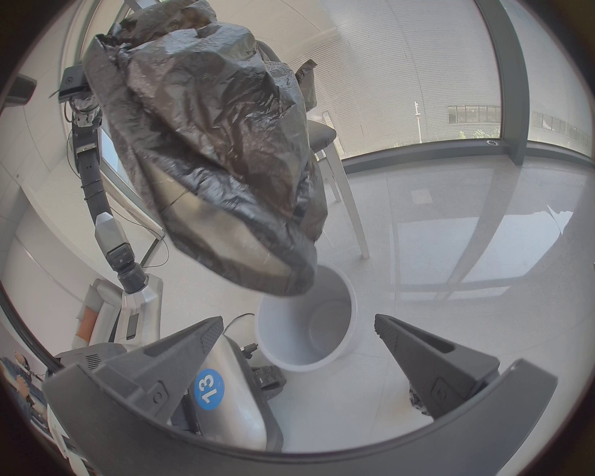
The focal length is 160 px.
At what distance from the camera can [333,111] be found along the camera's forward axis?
707 millimetres

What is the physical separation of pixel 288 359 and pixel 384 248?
0.469m

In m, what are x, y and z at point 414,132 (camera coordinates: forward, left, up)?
(0.635, -0.627, 0.557)

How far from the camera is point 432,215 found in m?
0.492

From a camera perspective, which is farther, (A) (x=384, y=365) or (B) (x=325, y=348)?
(B) (x=325, y=348)

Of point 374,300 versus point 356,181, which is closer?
point 374,300

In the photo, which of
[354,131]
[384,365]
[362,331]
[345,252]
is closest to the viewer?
[384,365]

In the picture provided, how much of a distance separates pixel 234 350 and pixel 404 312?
48.2 cm

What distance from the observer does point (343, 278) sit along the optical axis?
0.296 metres

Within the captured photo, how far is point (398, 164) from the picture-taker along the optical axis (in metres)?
0.739

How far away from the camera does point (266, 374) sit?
0.360 m

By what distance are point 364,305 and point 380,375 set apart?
0.700 ft

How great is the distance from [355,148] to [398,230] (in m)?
0.577

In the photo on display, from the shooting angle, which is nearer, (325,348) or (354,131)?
(325,348)

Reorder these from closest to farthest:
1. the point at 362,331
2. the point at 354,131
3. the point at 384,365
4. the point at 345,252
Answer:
the point at 384,365 < the point at 362,331 < the point at 345,252 < the point at 354,131

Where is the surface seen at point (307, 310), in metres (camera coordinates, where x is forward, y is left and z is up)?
(0.479, -0.033, -0.232)

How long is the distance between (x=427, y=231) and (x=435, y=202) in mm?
156

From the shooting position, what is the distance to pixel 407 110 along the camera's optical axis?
22.18 inches

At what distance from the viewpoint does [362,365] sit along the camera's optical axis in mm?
348

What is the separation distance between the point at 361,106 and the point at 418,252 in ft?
2.443

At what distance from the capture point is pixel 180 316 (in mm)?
880

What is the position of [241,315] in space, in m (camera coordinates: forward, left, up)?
(0.660, 0.252, -0.352)

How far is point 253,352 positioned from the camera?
1.683ft
